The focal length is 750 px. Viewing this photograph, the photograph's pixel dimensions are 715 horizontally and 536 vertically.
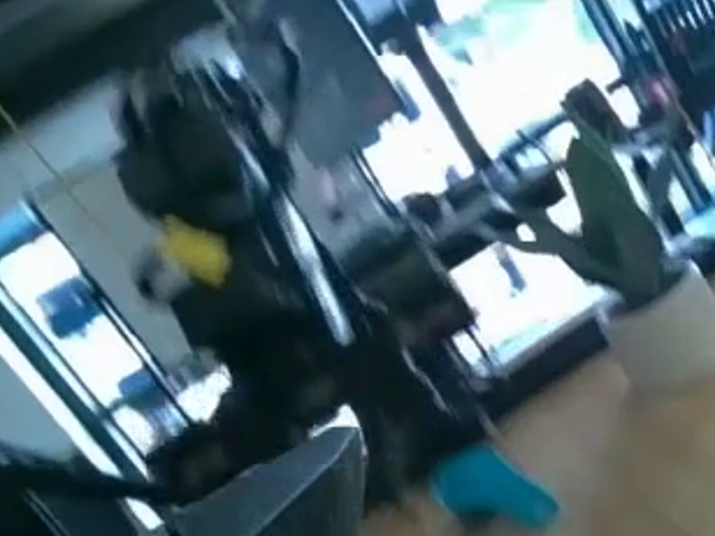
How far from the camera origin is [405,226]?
1.294 m

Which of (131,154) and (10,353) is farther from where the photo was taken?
(10,353)

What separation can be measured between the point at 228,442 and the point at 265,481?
0.321 meters

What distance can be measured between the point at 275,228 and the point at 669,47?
2197 millimetres

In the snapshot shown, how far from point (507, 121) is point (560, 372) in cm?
298.7

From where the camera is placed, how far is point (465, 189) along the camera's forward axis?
1.462 m

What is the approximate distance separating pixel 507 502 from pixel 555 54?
3.329 m

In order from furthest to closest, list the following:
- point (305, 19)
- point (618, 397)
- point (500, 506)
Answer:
point (305, 19) > point (618, 397) > point (500, 506)

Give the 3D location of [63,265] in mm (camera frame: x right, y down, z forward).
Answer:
(-1317, 2, 3829)

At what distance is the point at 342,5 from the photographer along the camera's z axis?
117.8 cm

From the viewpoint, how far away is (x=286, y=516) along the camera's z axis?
0.079 meters

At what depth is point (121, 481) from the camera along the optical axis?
2.503 ft

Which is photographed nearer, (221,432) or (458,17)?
(221,432)

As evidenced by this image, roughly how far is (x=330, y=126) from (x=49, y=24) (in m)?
2.891

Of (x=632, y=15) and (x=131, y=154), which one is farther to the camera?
(x=632, y=15)

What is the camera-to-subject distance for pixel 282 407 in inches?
15.73

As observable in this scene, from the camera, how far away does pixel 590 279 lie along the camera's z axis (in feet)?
1.994

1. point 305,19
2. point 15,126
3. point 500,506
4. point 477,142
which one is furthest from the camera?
point 15,126

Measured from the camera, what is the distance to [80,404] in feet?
12.429

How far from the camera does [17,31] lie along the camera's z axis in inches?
152.73

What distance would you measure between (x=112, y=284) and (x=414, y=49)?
8.443 ft

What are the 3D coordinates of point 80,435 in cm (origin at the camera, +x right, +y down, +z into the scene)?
(-124.1, 77.6, 372.9)

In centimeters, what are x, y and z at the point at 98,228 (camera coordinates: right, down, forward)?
(-115.9, -17.1, 381.6)
